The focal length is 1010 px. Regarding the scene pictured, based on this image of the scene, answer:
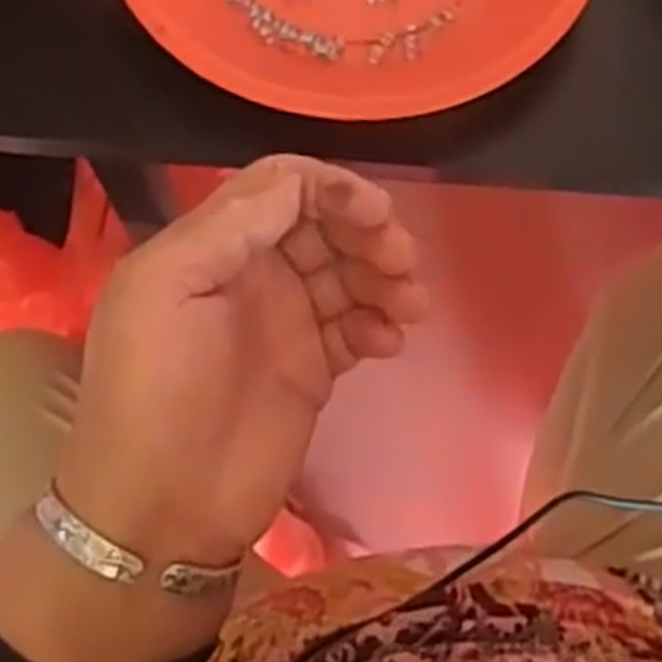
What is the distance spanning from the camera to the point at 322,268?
0.336m

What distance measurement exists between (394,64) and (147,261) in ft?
0.501

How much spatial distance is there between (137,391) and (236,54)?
0.156m

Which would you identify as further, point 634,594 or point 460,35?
point 634,594

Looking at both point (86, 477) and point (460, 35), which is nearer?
point (86, 477)

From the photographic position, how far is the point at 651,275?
2.044ft

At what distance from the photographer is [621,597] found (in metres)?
0.440

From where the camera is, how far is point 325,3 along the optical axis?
0.391 meters

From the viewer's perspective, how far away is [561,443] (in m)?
0.642

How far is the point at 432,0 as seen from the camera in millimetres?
385

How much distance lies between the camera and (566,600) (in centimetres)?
41.8

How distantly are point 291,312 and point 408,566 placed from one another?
183 millimetres

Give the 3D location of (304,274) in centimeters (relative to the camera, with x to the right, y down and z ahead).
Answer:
(-0.9, -1.9, 33.5)

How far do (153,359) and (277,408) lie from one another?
0.059 metres

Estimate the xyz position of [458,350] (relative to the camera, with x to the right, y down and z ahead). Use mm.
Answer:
(137, 18, 1096)

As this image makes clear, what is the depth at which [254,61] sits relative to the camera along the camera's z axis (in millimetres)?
375

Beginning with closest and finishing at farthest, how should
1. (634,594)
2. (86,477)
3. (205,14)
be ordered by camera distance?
(86,477)
(205,14)
(634,594)

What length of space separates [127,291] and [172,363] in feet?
0.074

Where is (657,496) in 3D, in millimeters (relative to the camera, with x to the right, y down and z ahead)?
(173, 85, 548)

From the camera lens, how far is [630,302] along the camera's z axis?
62.6 cm

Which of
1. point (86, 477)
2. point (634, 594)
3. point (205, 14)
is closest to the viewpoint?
point (86, 477)

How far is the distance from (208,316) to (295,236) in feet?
0.189
